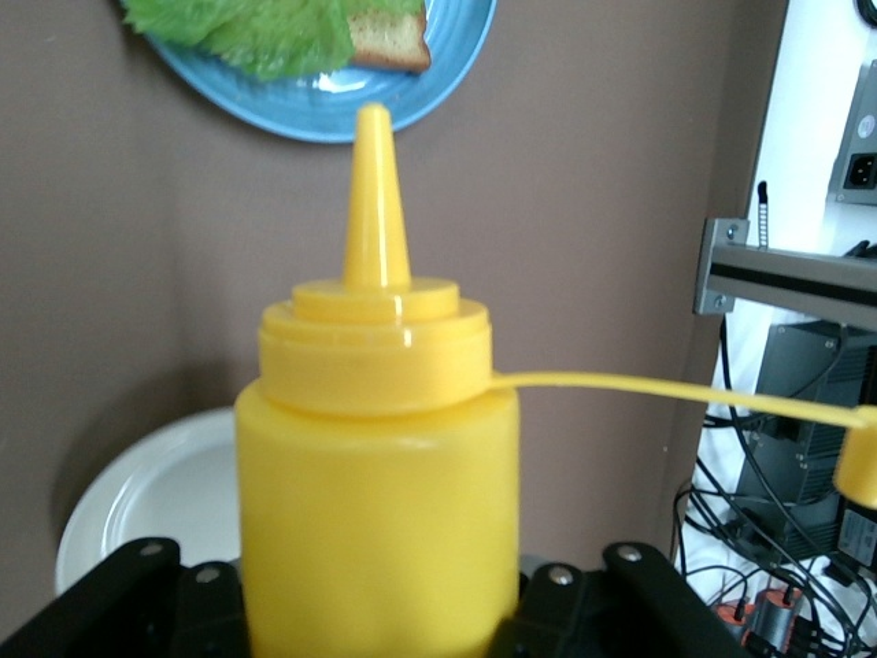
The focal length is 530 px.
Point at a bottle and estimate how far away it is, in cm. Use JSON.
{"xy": [378, 435], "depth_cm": 8.1}
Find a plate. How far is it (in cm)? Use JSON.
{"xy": [311, 108], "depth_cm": 29.1}
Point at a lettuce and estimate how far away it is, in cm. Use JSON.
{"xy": [276, 40], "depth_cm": 26.2}
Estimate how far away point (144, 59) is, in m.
0.266
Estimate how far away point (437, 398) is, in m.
0.086
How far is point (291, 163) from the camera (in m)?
0.305
